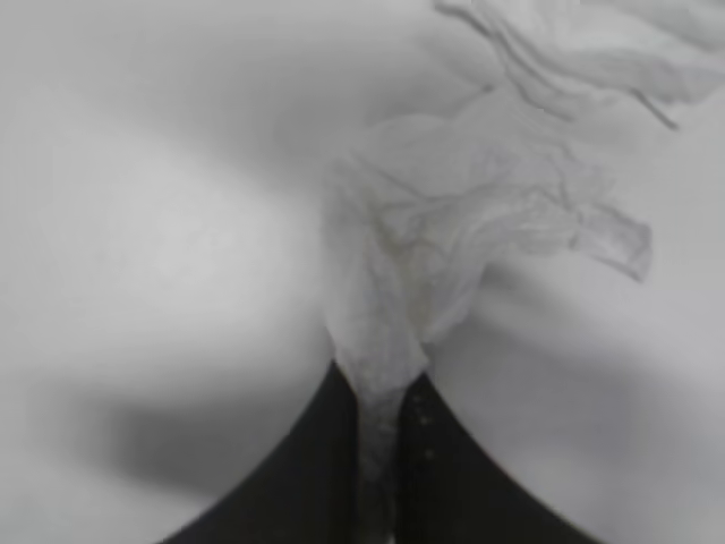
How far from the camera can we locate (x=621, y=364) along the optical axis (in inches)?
5.65

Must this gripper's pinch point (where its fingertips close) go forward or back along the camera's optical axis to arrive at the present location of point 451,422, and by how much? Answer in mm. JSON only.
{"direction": "back", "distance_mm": 30}

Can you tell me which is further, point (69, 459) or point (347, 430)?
point (69, 459)

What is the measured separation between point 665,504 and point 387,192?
11.1cm

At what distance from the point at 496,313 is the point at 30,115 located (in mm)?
117

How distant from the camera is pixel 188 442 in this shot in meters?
0.137

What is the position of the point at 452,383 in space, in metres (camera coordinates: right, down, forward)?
(0.022, 0.032, 0.139)

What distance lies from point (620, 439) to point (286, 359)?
0.089m

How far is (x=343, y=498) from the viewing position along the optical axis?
0.230ft

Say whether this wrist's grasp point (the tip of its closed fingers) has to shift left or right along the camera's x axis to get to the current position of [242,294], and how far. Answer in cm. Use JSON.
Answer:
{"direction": "left", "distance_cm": 3.2}

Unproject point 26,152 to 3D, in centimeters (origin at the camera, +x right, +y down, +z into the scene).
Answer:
(-7.6, -2.3, 12.5)

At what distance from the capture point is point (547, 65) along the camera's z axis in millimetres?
129

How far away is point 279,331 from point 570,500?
0.087 metres

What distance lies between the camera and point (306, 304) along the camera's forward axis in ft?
0.440

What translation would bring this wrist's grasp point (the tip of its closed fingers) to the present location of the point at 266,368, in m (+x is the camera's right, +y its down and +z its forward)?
(-0.026, -0.005, 0.016)

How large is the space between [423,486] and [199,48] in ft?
0.337

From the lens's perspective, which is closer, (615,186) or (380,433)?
(380,433)

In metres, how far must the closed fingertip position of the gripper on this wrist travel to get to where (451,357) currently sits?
0.028

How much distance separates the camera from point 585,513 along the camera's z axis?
14.6 cm

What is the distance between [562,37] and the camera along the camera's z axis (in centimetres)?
12.8

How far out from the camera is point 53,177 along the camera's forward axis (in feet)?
0.415

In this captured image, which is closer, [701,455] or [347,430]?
[347,430]

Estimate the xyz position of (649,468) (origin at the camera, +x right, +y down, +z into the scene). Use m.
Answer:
(0.074, 0.055, 0.146)

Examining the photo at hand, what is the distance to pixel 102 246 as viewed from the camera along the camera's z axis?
0.424 ft

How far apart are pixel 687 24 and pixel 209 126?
11.3 centimetres
